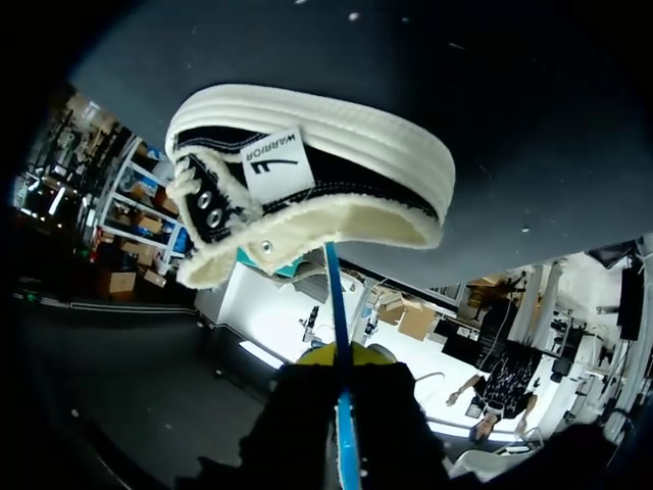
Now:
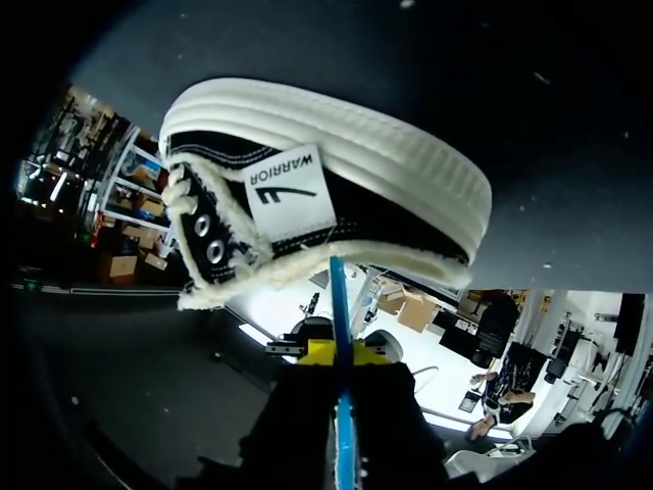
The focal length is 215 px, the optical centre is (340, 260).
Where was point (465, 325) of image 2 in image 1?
[467, 331]
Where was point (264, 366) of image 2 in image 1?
[265, 380]
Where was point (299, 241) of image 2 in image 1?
[284, 200]
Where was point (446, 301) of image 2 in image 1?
[445, 307]
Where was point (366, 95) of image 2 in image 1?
[336, 88]
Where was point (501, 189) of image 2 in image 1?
[460, 152]
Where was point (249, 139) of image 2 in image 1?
[245, 129]
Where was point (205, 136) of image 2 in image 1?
[209, 130]
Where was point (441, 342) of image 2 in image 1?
[443, 350]
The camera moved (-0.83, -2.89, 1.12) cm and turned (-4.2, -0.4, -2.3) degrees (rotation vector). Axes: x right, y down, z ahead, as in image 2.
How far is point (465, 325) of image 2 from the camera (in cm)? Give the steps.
Same point in image 1: (467, 331)
Lens distortion: too large to triangulate
Estimated depth ≈ 262.2 cm
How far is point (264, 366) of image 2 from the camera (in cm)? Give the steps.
Same point in image 1: (265, 380)
Lens distortion: too large to triangulate
Estimated depth ≈ 358.0 cm
